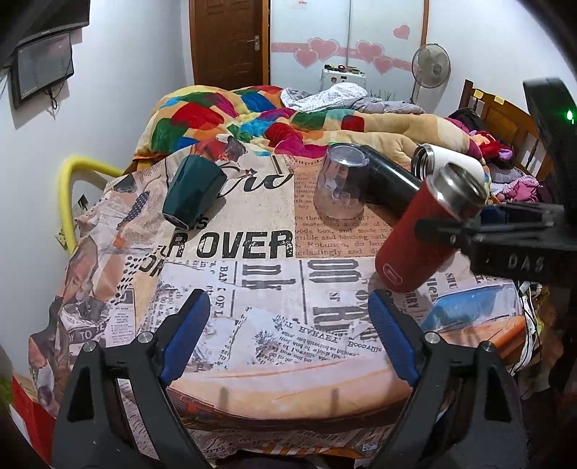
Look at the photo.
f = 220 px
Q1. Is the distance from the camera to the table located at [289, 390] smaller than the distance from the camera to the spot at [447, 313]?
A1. yes

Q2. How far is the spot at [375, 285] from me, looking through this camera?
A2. ~231 millimeters

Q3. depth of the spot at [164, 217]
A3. ~264 millimeters

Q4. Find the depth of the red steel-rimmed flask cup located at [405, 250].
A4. ~164 millimeters

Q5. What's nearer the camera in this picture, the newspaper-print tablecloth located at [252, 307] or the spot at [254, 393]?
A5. the spot at [254, 393]

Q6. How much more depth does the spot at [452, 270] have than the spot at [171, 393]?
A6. ~89 millimeters

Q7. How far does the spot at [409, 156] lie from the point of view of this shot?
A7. ~593 millimeters

